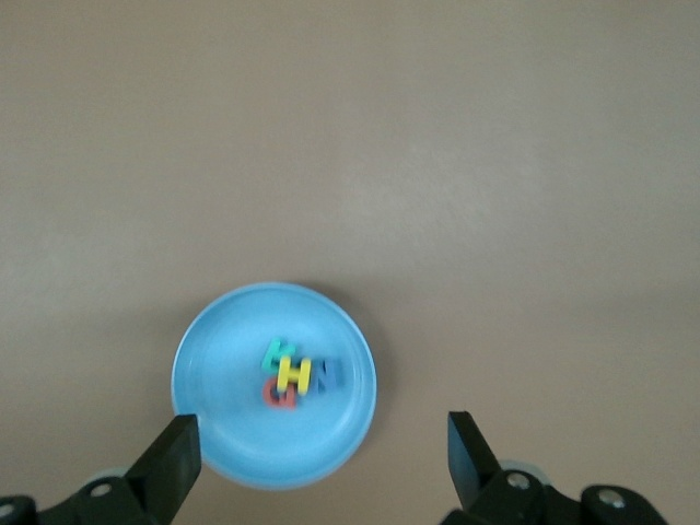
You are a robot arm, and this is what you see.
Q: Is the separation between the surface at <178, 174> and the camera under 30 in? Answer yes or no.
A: yes
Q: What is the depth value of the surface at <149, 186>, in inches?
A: 17 in
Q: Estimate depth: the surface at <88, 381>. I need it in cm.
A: 44 cm
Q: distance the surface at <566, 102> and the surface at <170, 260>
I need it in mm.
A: 428 mm
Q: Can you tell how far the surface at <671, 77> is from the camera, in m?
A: 0.41 m
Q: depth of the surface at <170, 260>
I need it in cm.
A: 43 cm
